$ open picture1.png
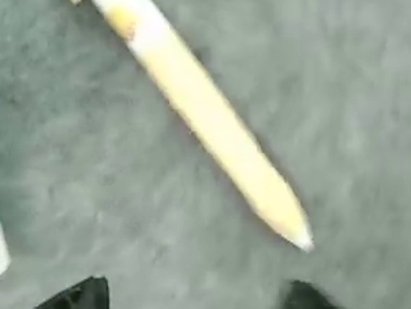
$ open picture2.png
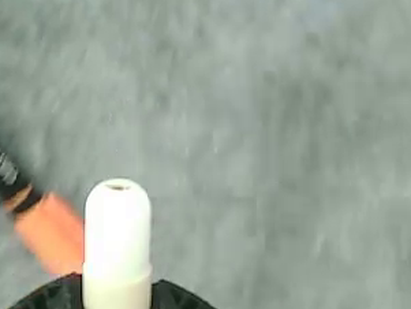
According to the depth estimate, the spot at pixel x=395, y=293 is 202 mm from the camera.
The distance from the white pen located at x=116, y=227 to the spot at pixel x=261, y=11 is 79 mm.
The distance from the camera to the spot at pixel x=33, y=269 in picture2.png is 191 mm.
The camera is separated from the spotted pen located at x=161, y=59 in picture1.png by 148 mm.
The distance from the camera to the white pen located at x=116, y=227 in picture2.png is 109 mm.
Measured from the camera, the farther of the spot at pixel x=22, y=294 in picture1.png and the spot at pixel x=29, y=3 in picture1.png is the spot at pixel x=22, y=294 in picture1.png.
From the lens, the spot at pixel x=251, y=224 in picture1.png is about 174 mm away.
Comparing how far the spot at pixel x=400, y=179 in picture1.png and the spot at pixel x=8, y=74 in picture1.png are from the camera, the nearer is the spot at pixel x=8, y=74 in picture1.png.
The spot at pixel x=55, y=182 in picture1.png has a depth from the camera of 163 mm.
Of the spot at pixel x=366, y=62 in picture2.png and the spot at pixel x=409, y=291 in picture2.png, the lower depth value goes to the spot at pixel x=366, y=62 in picture2.png.
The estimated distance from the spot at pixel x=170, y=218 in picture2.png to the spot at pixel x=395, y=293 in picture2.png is 78 mm.
